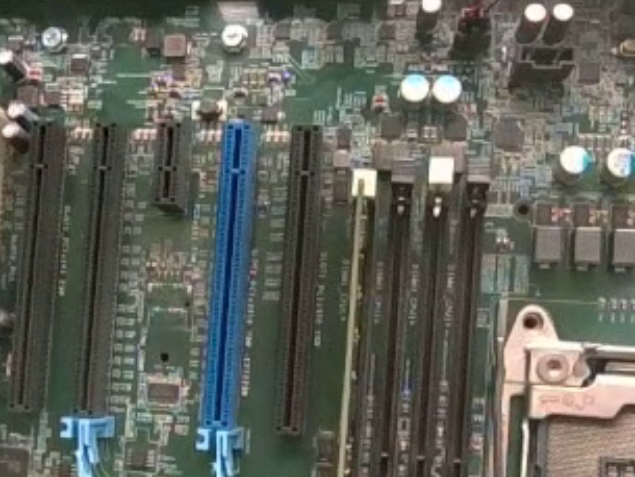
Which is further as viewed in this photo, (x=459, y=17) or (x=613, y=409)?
(x=459, y=17)

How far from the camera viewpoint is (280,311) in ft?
0.787

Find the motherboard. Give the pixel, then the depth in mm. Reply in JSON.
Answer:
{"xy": [148, 361], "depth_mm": 245}

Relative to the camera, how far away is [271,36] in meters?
0.261

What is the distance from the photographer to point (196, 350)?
0.245 metres

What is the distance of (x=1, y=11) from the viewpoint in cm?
26.9

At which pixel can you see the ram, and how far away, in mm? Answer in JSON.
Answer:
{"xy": [352, 361], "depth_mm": 238}

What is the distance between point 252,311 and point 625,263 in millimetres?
105

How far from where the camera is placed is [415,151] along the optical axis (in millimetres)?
250

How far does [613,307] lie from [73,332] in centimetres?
15.9

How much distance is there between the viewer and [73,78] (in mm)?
264

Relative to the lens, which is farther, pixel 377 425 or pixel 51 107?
pixel 51 107

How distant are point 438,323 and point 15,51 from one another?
6.24 inches

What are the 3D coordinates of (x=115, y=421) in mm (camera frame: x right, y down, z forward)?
(-62, 56, 243)

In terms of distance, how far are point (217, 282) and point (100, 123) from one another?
0.060m

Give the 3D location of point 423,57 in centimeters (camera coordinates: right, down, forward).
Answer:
(3.1, -5.3, 25.5)

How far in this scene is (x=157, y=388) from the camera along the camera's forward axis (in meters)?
0.242

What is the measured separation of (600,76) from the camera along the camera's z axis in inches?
9.84
